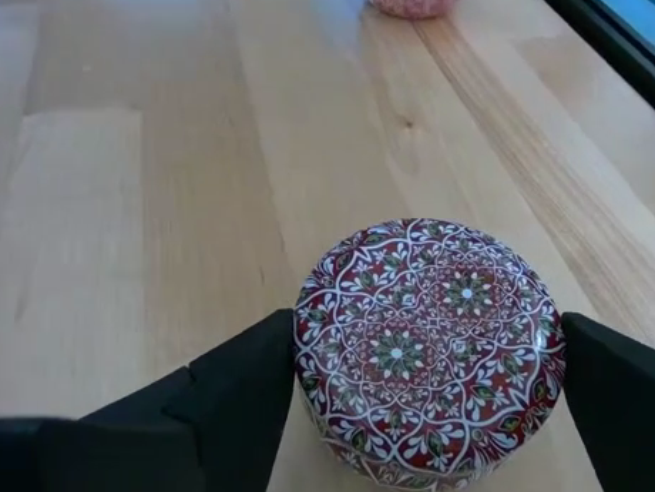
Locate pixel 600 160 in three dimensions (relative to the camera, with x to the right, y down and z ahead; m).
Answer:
(0.121, -0.038, 0.191)

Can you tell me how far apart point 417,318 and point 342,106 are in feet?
0.477

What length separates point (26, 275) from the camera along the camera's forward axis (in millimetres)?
167

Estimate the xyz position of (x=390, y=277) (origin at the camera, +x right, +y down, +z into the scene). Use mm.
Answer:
(15, 7, 104)

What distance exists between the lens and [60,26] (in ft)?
0.866

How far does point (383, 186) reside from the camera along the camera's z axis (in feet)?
0.609

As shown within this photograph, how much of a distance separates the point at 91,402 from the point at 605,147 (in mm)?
220

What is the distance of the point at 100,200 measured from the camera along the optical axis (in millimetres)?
187

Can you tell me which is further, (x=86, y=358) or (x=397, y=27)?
(x=397, y=27)

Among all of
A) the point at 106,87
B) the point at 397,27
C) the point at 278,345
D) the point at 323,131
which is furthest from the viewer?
the point at 397,27

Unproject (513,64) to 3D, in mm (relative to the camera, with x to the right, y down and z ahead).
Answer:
(99, -96, 235)

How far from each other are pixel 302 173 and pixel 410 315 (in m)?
0.108

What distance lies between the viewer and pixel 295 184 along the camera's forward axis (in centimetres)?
18.8

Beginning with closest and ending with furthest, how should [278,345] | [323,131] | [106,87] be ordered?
[278,345] < [323,131] < [106,87]

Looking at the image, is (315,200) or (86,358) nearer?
(86,358)

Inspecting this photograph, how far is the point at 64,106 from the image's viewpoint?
0.223 metres

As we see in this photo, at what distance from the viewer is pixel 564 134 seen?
20.1cm

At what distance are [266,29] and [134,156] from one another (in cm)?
11.0

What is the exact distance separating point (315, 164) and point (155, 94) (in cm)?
8.9

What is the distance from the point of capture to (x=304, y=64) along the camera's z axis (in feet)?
0.777

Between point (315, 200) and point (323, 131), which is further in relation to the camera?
point (323, 131)

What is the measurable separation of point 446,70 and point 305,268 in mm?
138

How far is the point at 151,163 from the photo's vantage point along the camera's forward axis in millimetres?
198
